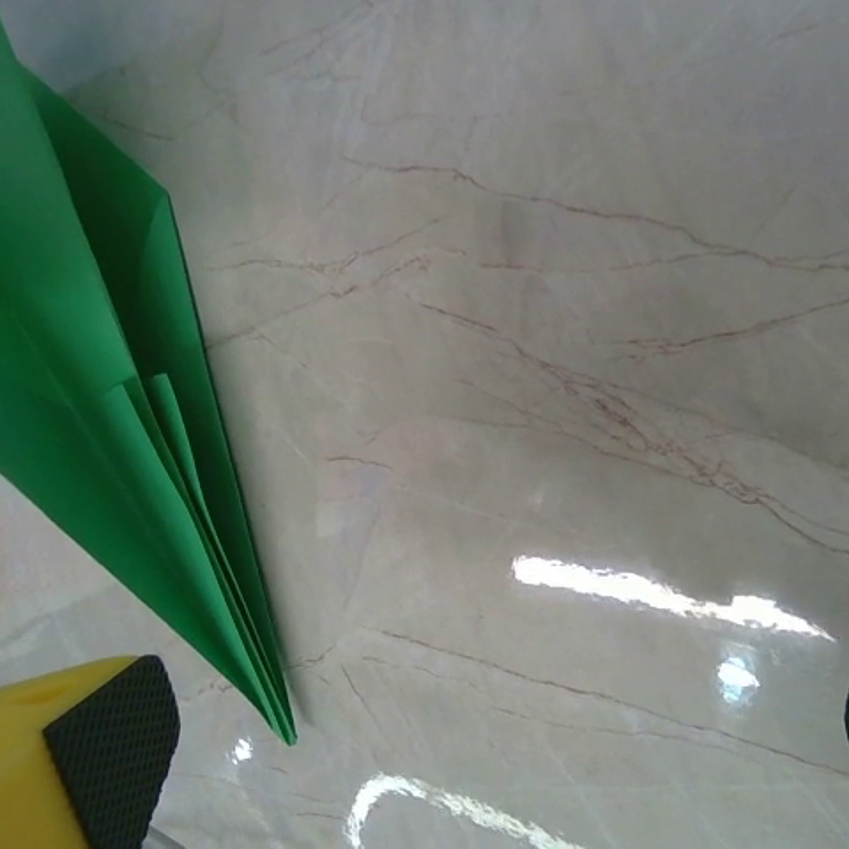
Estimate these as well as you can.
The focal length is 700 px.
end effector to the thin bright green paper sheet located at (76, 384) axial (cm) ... 8
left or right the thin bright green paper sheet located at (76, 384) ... left
